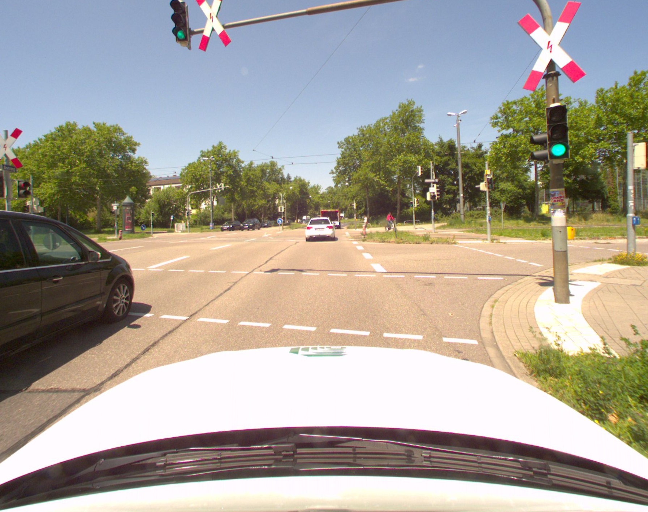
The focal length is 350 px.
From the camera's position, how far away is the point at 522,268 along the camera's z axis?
8.93 metres

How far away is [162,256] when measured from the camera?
46.0ft

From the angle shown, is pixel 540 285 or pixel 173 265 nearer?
pixel 540 285

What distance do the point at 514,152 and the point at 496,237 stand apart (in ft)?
64.9

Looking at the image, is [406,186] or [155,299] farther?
[406,186]

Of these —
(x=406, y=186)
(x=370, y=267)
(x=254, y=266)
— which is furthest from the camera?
(x=406, y=186)

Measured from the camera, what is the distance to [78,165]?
43.7 m

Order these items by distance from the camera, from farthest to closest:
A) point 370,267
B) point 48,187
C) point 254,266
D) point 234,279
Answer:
point 48,187 > point 254,266 > point 370,267 > point 234,279

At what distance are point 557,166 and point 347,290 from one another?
40.1 meters

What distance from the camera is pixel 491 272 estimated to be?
855 centimetres

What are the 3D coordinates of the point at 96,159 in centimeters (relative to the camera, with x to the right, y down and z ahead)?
(-3129, -1308, 4607)

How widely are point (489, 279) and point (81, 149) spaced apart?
5202cm

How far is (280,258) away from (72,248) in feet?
26.9

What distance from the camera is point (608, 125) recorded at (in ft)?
113

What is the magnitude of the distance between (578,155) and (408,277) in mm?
33988

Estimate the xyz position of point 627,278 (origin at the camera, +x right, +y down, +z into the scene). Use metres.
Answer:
(6.10, 0.41, 7.35)

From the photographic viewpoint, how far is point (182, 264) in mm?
11545

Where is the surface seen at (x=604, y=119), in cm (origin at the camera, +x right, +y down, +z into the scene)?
(2733, -1317, 3370)

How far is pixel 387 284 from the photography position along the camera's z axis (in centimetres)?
764

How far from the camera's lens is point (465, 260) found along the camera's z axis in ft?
34.7

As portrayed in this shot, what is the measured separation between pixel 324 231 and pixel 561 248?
1097 centimetres

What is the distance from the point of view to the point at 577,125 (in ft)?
105

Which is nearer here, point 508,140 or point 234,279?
point 234,279
